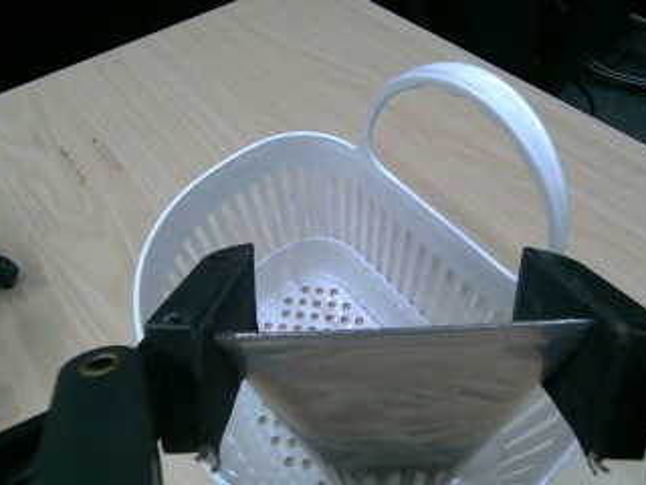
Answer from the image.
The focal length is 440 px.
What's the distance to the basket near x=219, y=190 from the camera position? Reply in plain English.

The basket near x=219, y=190 appears at a camera distance of 191 mm.

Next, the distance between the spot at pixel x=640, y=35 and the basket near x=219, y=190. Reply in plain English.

In the real scene, the spot at pixel x=640, y=35 and the basket near x=219, y=190 are separated by 1987 mm, point to point.

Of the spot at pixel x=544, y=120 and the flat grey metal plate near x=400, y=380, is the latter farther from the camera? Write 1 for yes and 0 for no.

0

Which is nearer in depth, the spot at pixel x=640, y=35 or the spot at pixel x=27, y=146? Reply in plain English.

Looking at the spot at pixel x=640, y=35 and the spot at pixel x=27, y=146, the camera sits closer to the spot at pixel x=27, y=146.

